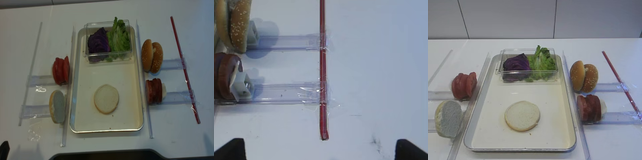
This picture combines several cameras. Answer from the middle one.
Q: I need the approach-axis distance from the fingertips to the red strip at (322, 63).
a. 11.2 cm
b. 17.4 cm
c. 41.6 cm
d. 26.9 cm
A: d
